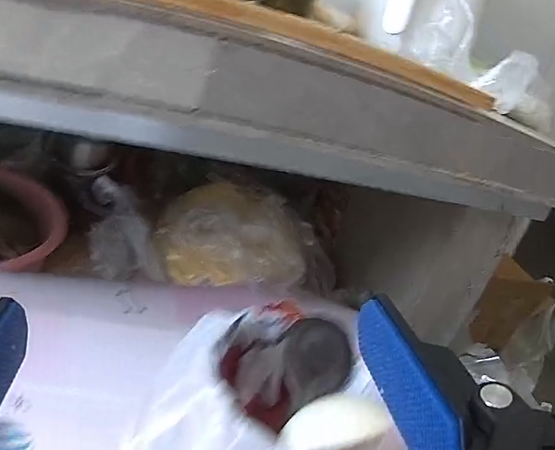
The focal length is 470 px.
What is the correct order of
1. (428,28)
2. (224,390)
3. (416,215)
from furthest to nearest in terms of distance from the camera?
(416,215), (428,28), (224,390)

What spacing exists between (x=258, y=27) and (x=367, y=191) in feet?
1.53

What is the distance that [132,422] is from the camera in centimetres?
34.3

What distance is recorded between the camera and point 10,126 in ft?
2.19

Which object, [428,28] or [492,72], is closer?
[492,72]

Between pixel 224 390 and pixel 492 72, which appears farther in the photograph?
pixel 492 72

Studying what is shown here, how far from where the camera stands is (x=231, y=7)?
30.2cm

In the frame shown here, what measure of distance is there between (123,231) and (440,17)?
514 millimetres

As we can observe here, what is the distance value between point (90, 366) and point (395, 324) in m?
0.34

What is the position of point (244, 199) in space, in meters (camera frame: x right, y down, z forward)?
(-0.043, -0.034, 0.614)

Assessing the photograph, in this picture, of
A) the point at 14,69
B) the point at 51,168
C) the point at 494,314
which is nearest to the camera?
the point at 14,69

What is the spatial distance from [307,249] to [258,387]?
457 mm

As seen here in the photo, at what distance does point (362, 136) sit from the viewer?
38.0cm

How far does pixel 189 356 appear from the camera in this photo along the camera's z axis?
21.9cm

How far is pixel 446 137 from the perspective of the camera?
16.28 inches

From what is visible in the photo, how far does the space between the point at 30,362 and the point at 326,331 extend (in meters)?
0.26

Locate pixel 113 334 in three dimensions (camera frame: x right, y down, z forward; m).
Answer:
(-0.151, 0.106, 0.414)

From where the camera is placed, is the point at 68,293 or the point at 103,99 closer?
the point at 103,99

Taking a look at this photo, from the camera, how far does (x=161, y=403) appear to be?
0.21m

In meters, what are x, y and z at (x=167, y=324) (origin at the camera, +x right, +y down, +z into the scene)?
(-0.109, 0.102, 0.456)

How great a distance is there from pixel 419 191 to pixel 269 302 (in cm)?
21.7

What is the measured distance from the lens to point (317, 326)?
26.2 centimetres

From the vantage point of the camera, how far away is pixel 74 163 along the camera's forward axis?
739 mm
